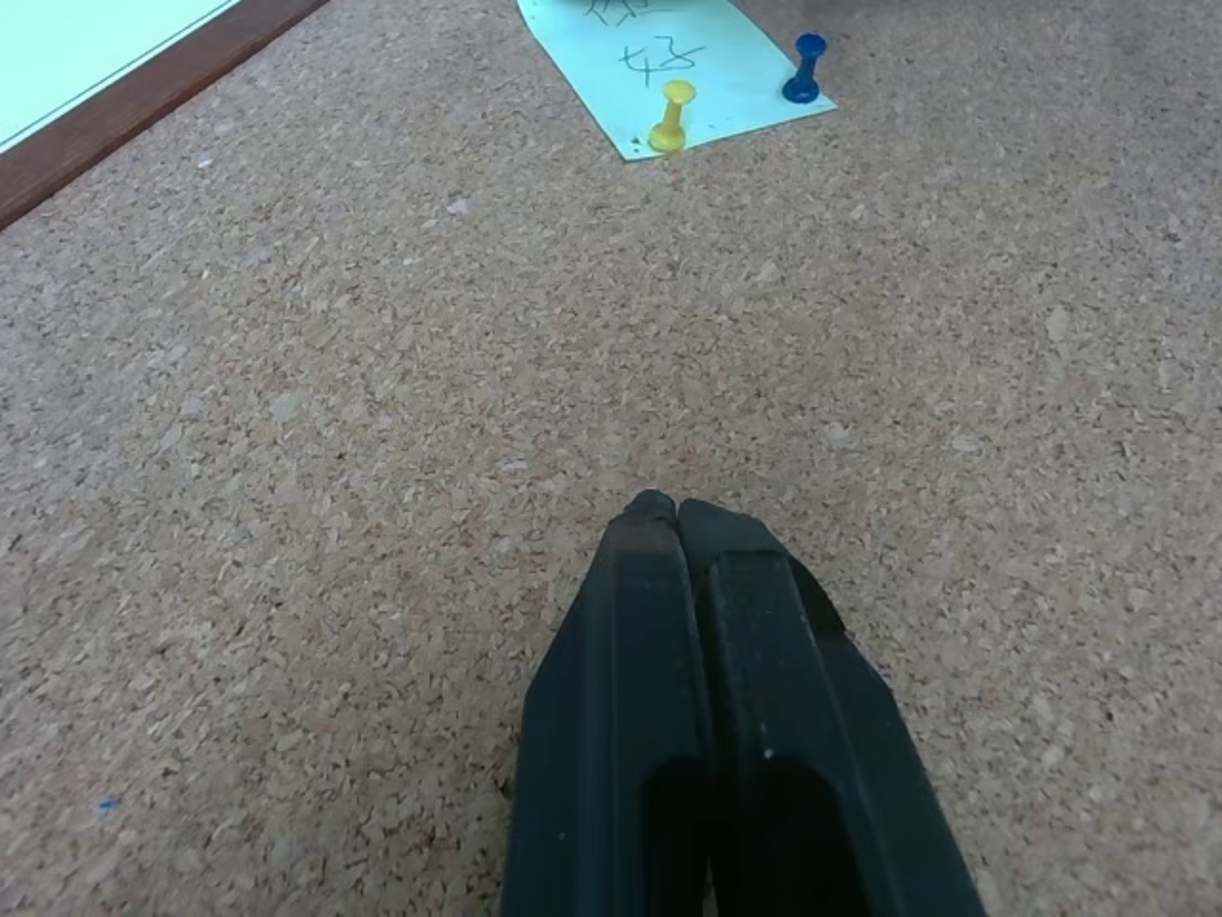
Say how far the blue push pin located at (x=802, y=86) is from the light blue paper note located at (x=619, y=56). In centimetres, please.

4.4

